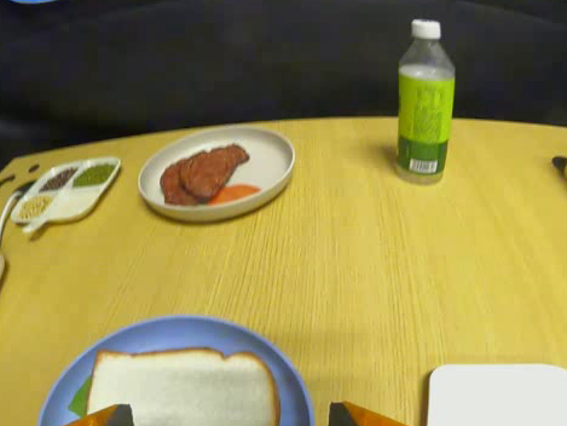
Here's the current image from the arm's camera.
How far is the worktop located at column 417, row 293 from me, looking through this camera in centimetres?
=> Somewhere near 31.9 cm.
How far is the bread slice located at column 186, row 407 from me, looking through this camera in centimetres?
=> Somewhere near 21.8 cm.
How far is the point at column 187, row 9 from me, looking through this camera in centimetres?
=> Somewhere near 54.5 cm.
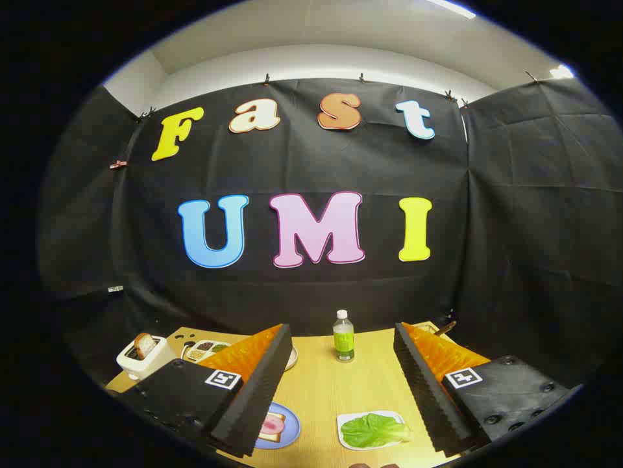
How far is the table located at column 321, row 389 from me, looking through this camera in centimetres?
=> Somewhere near 41.6 cm.
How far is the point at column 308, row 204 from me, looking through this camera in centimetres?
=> Somewhere near 79.9 cm.
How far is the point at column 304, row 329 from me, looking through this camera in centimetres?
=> Somewhere near 80.4 cm.
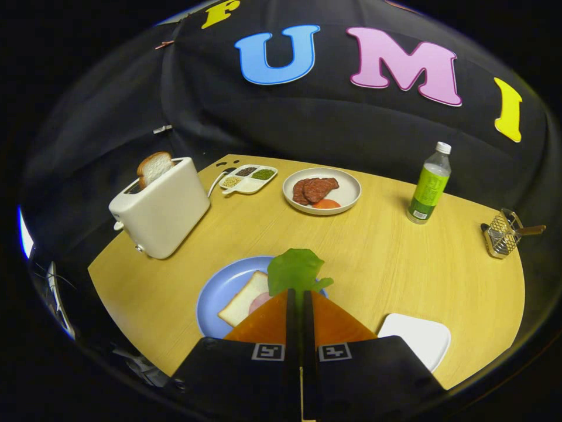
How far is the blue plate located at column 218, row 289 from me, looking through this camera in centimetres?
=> Somewhere near 26.5 cm.
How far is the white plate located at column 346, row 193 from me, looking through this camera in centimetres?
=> Somewhere near 47.8 cm.
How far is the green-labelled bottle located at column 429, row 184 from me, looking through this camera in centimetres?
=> Somewhere near 29.1 cm.
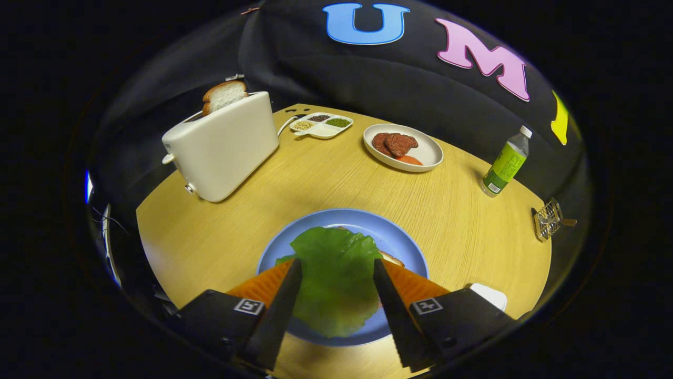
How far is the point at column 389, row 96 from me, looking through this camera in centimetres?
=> Somewhere near 48.0 cm.
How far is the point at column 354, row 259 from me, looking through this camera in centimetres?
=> Somewhere near 14.9 cm.
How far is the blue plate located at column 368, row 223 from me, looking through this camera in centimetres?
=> Somewhere near 21.9 cm.
